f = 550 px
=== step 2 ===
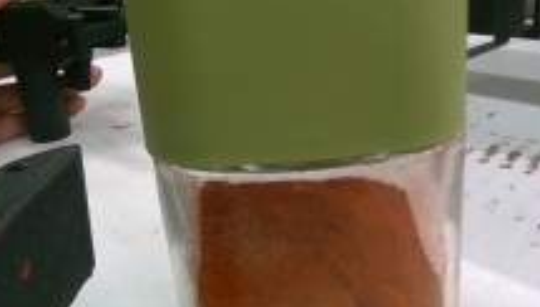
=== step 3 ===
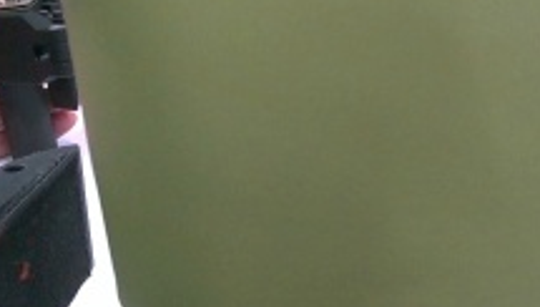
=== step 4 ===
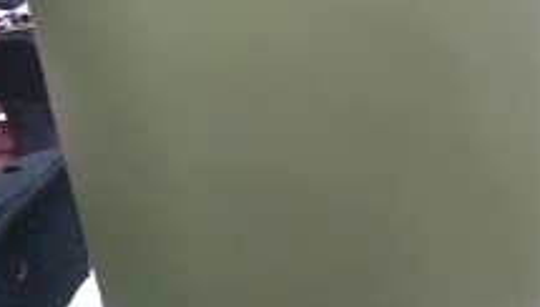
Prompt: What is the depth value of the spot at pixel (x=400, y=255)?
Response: 45 millimeters.

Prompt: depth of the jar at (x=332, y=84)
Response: 40 millimeters.

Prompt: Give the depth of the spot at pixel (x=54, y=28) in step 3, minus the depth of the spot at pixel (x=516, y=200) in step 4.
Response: 187 millimeters.

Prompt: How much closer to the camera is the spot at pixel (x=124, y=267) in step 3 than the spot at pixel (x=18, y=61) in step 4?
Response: 192 millimeters.

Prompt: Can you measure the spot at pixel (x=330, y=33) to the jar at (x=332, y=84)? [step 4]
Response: 4 millimeters.

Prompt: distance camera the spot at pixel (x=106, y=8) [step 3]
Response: 44 millimeters.

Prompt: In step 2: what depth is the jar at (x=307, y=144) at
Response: 90 millimeters.

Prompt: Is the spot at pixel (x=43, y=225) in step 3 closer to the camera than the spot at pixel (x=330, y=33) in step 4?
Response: No.

